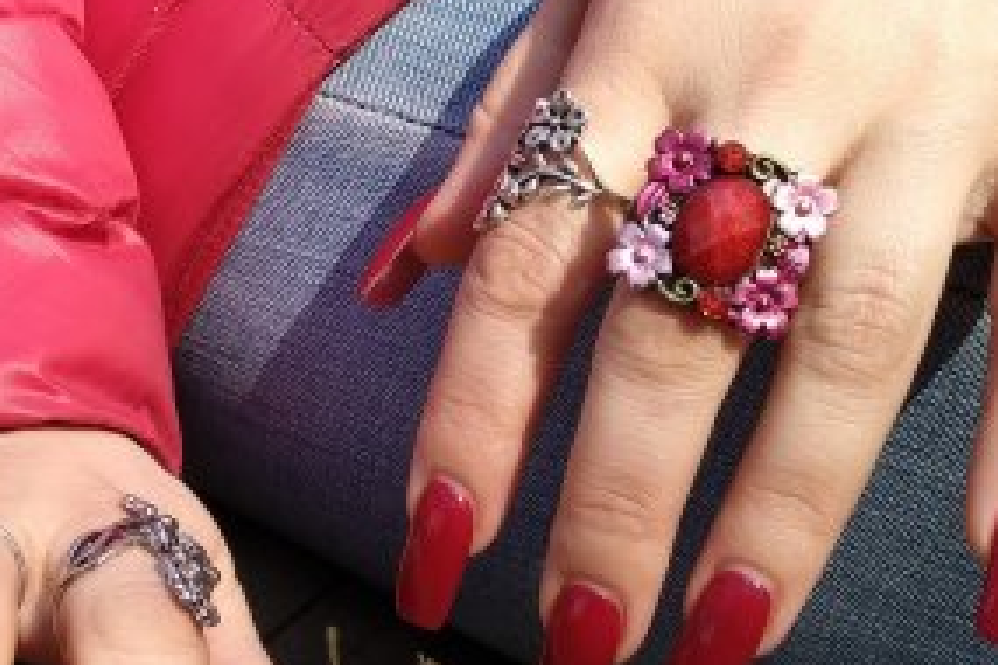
> What's the distance to the red stone ring seen at (723,232) from the camera position in cm? Return JSON.
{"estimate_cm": 29.7}
> How much is the distance from the point at (968,96) to the red stone ring seen at (723,232) in cm? Return JSON.
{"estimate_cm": 3.6}
> What distance separates the point at (968,96) from the camera in cm? Return JSON.
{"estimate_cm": 30.5}
> Which is the more faraway one, the point at (29,610) or the point at (393,652)? Return JSON.
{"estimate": "point at (393,652)"}
> I'd like the distance from the camera to the point at (215,351). Use cm. Return JSON.
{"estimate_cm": 40.2}
